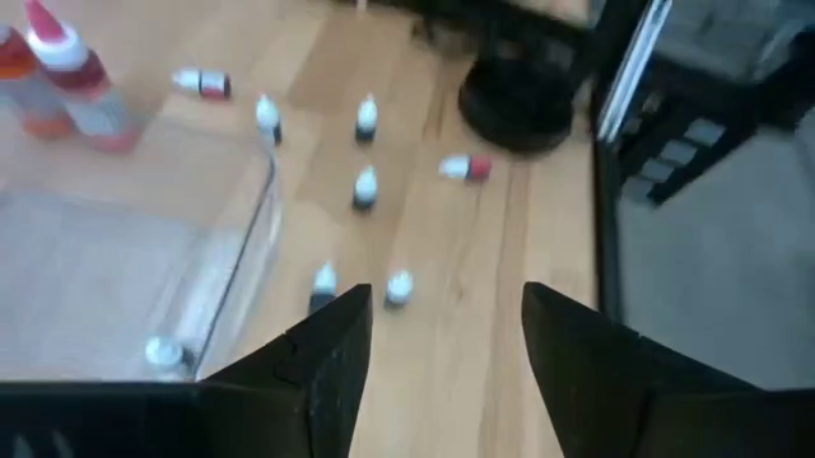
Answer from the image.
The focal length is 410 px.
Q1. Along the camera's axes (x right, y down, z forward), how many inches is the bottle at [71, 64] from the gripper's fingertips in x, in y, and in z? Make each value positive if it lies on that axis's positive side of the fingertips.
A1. (-9.4, -5.2, 6.5)

